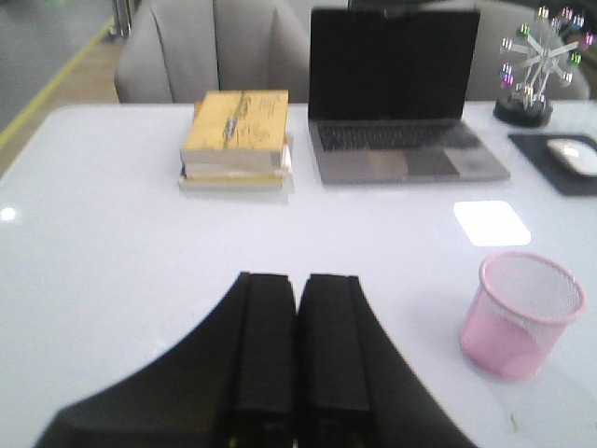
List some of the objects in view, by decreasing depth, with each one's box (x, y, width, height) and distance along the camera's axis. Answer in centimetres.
- gray chair: [115, 0, 475, 103], 109.3 cm
- decorative tree lamp: [494, 7, 100, 120], 88.8 cm
- black laptop: [309, 7, 200, 177], 84.3 cm
- black mouse pad: [508, 133, 89, 63], 81.7 cm
- computer mouse: [547, 138, 50, 38], 75.2 cm
- yellow book: [181, 91, 107, 77], 69.9 cm
- white square sticky note: [453, 201, 78, 45], 63.8 cm
- pink cup: [459, 251, 127, 129], 46.1 cm

